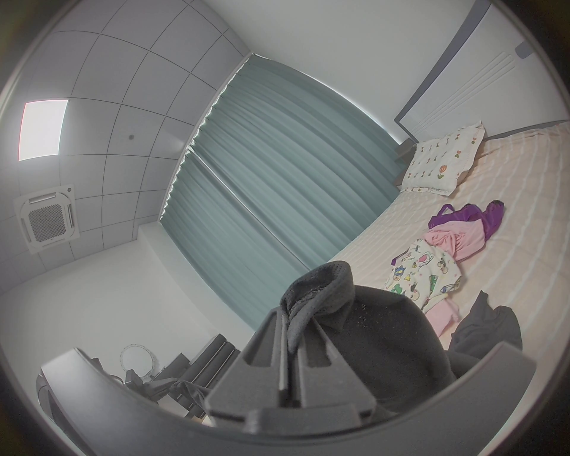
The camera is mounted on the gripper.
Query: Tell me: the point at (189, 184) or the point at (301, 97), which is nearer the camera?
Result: The point at (301, 97), it seems.
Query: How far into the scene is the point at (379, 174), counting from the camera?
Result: About 1.38 meters from the camera.
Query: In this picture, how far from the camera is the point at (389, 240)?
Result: 0.76 meters.
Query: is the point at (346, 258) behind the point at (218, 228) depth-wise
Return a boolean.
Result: False
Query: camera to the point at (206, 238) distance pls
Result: The camera is 2.26 meters from the point at (206, 238).
